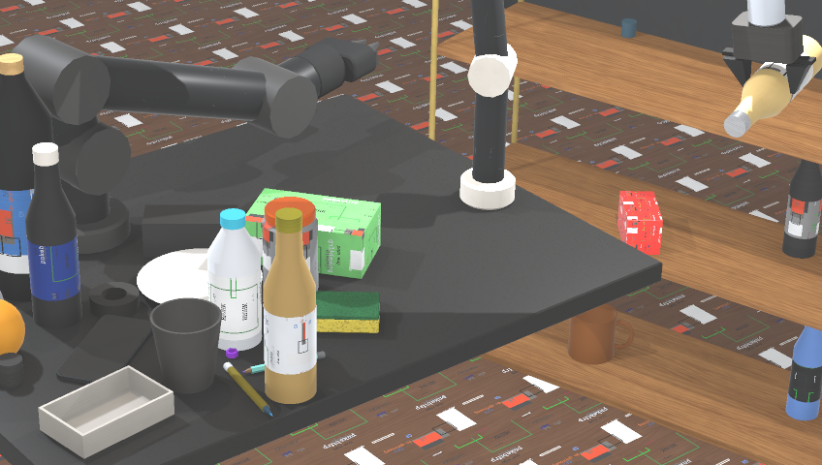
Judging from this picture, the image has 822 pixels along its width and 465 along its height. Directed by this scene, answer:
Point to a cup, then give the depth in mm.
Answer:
(186, 343), 2192 mm

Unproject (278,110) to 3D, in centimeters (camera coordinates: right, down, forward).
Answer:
(-18.3, -16.8, 266.9)

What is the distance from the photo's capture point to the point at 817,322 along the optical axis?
3.300m

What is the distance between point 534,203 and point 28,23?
293.5 centimetres

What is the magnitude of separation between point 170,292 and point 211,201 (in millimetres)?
267

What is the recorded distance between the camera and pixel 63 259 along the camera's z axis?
231.9cm

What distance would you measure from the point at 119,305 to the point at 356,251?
31.0cm

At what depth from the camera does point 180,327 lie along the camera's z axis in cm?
226.4

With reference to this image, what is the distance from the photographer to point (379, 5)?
17.976ft

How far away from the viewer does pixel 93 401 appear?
2.205 metres

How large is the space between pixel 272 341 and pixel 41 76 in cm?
49.0

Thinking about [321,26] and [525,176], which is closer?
[525,176]

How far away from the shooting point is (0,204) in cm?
235.8

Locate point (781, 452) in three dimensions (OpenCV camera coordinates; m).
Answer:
(0.670, 0.399, 3.487)

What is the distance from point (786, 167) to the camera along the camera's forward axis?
4586 mm

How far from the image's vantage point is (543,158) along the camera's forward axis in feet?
12.655

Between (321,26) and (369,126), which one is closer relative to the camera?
(369,126)

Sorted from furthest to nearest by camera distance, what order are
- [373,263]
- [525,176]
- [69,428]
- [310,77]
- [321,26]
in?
[321,26]
[525,176]
[310,77]
[373,263]
[69,428]
